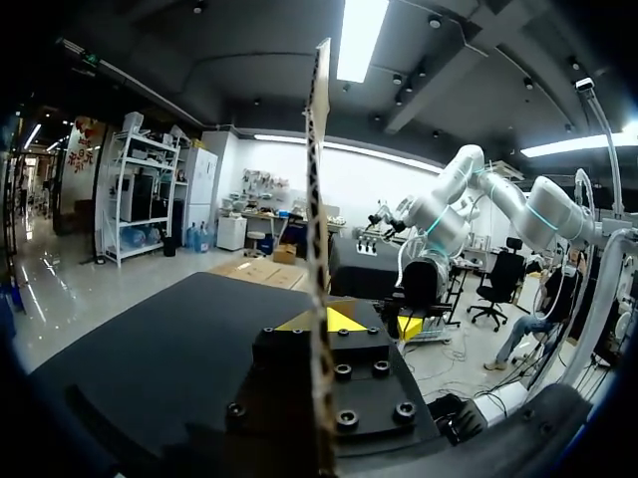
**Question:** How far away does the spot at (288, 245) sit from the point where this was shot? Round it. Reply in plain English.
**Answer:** Along the camera's viewing axis, the spot at (288, 245) is 414 centimetres out.

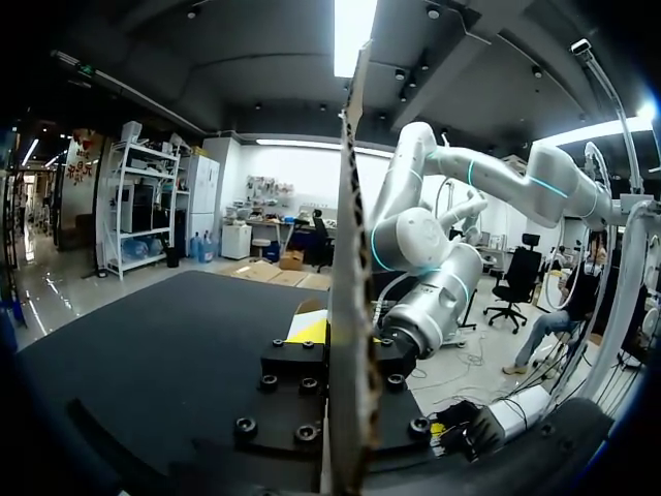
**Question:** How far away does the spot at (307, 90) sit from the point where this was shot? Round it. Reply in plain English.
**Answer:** Along the camera's viewing axis, the spot at (307, 90) is 339 centimetres out.

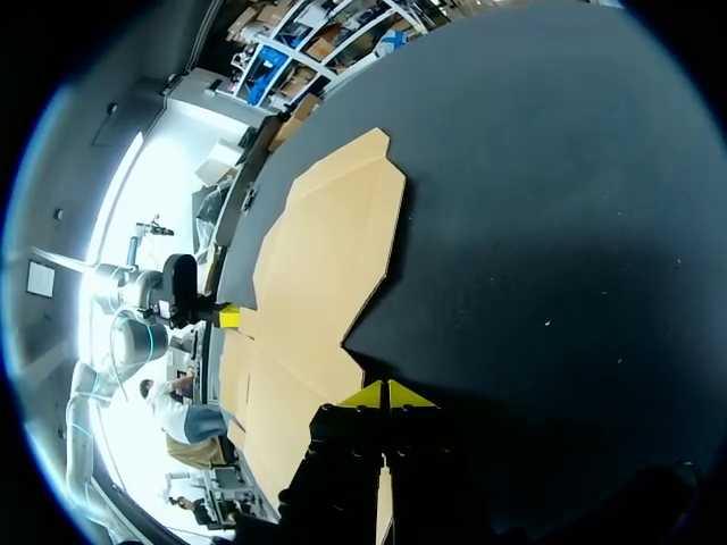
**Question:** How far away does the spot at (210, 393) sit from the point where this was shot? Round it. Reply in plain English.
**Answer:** Along the camera's viewing axis, the spot at (210, 393) is 107 centimetres out.

